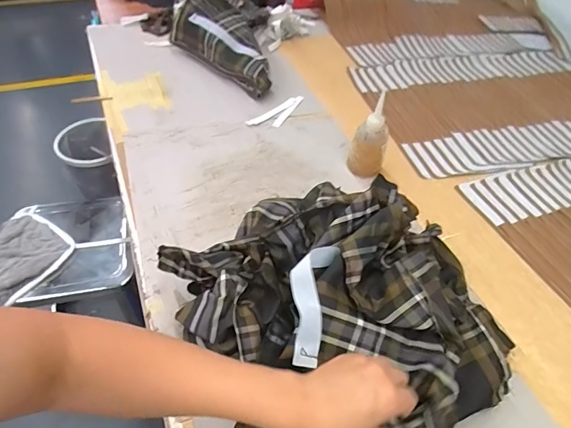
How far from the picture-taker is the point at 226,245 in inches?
21.25

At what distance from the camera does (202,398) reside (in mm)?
324

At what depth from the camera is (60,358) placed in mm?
299

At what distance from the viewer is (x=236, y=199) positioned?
0.69 metres

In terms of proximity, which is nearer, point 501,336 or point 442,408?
point 442,408

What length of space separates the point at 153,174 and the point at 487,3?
1.31 metres

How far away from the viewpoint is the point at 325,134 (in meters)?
0.84

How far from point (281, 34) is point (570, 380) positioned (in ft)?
3.21

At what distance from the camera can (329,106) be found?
0.93m

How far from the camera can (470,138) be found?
855 millimetres

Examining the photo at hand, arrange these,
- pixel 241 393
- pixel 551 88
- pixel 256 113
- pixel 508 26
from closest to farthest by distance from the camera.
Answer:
1. pixel 241 393
2. pixel 256 113
3. pixel 551 88
4. pixel 508 26

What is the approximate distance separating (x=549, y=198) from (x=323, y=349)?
59.2 centimetres

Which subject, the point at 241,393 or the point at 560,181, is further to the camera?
the point at 560,181

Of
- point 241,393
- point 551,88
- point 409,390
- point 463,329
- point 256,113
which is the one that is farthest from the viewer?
point 551,88

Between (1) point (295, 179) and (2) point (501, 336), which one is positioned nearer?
(2) point (501, 336)

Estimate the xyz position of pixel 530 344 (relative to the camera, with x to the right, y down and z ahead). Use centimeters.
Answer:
(33.3, 17.7, 55.3)

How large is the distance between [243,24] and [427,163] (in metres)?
0.56

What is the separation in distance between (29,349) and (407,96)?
0.89 metres

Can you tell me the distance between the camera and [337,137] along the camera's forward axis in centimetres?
84.2

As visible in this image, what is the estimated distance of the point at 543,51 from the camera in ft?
3.79

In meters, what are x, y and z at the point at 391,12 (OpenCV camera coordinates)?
(0.310, -0.591, 1.195)

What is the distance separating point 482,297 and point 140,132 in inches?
26.21

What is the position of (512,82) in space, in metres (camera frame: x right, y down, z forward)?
(0.571, -0.331, 1.026)
